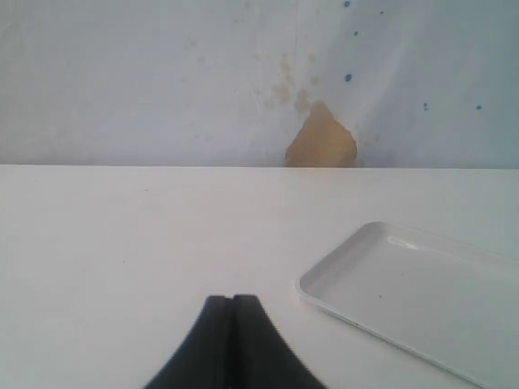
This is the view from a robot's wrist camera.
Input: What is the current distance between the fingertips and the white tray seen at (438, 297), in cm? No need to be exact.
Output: 36 cm.
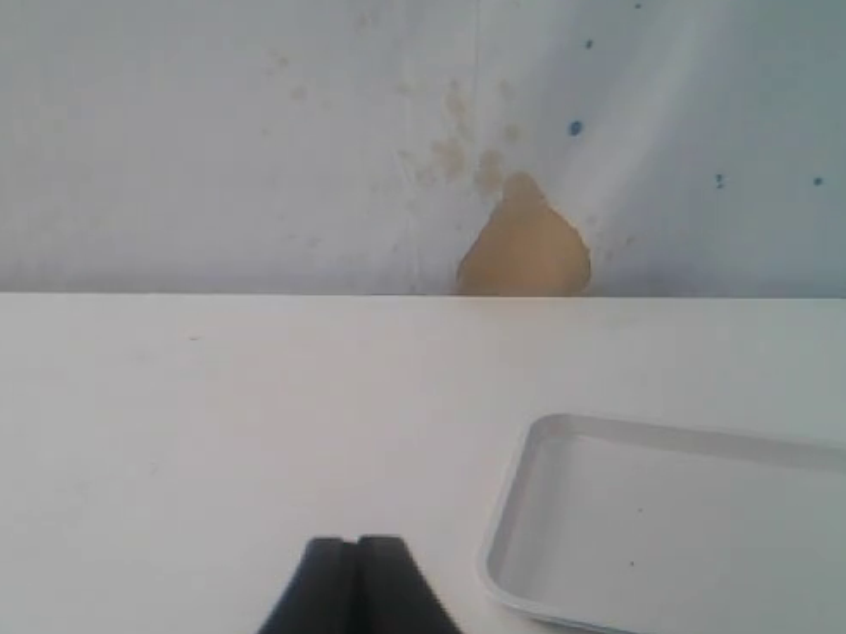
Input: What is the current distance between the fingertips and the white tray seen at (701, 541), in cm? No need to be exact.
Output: 35 cm.
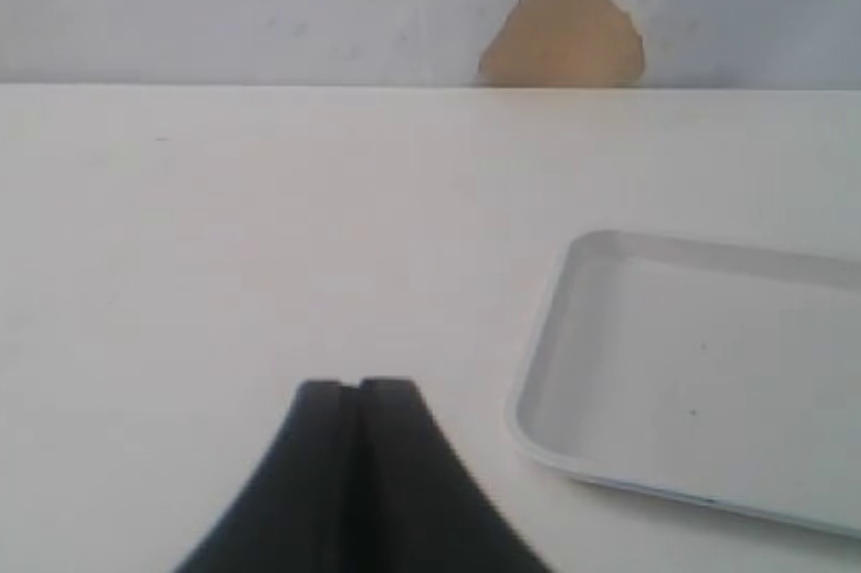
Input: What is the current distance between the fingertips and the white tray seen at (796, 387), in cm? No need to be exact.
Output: 36 cm.
